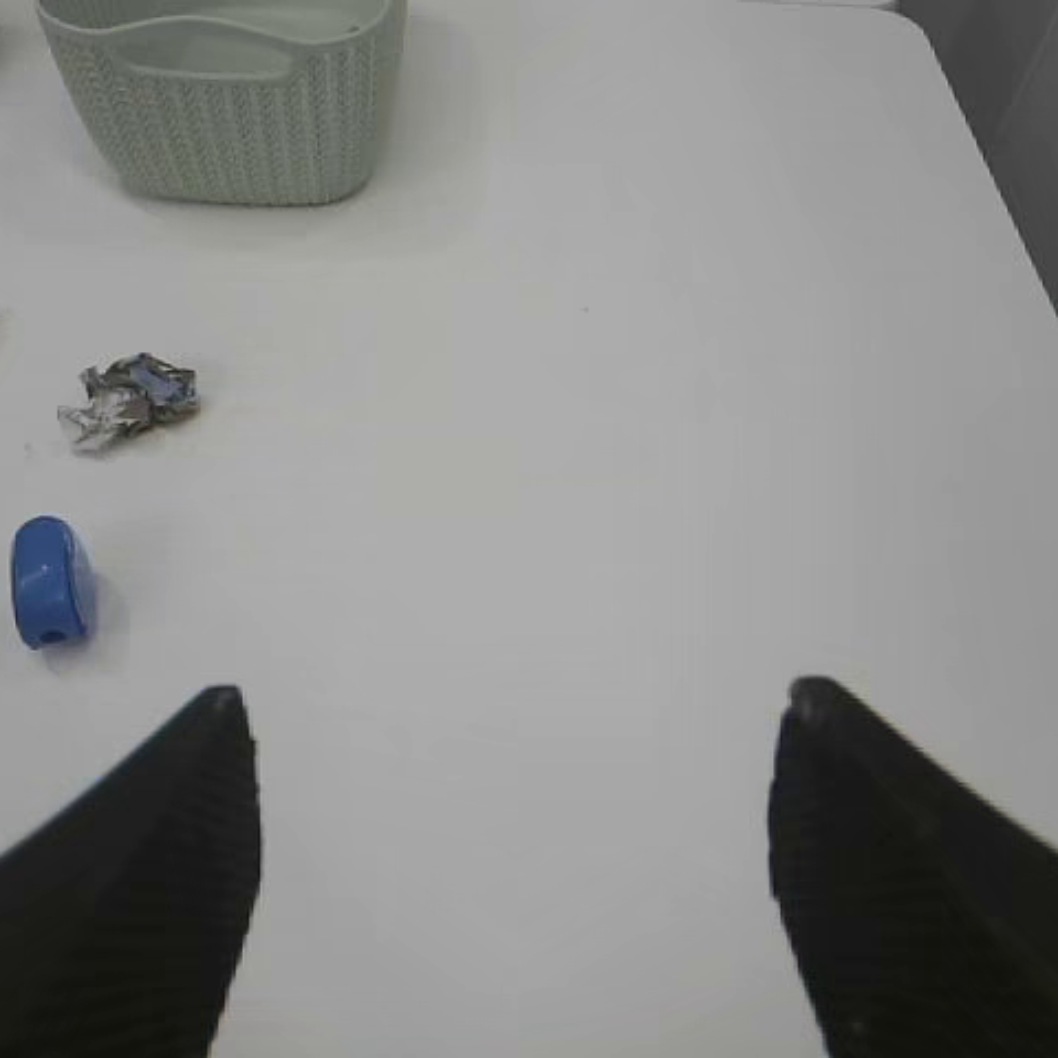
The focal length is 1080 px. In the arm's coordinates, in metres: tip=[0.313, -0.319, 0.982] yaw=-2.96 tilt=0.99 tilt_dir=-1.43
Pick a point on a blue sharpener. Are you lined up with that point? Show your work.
Blue sharpener: pixel (47, 583)
Going straight down, the gripper lands at: (448, 997)
Offset right in the image ≈ -0.130 m
Offset up in the image ≈ 0.121 m
Image right, in the arm's axes = (cos(yaw), sin(yaw)) = (cos(-2.96), sin(-2.96)) = (-0.984, -0.181)
Image up, in the arm's axes = (-sin(yaw), cos(yaw)) = (0.181, -0.984)
Move = offset right * image right + offset up * image up = -0.130 * (-0.984, -0.181) + 0.121 * (0.181, -0.984) = (0.150, -0.096) m
New position = tip + move = (0.313, -0.319) + (0.150, -0.096) = (0.463, -0.415) m
Distance to move = sqrt(0.150^2 + (-0.096)^2) = 0.178 m
Lined up (within 0.02 m)? 0.178 >= 0.02, so no
